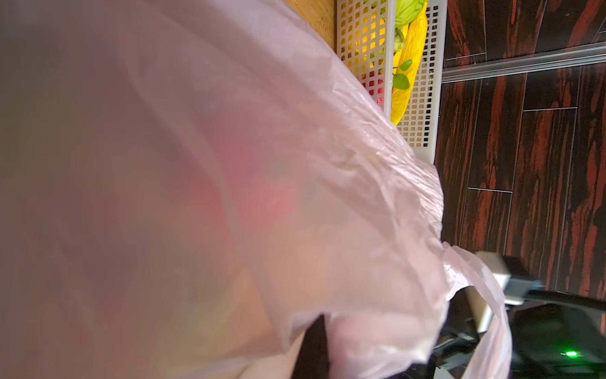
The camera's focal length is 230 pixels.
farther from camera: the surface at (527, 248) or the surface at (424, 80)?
surface at (527, 248)
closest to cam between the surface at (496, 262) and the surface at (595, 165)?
surface at (496, 262)
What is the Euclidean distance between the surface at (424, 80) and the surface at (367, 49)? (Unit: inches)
8.9
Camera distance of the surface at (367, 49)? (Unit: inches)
11.2
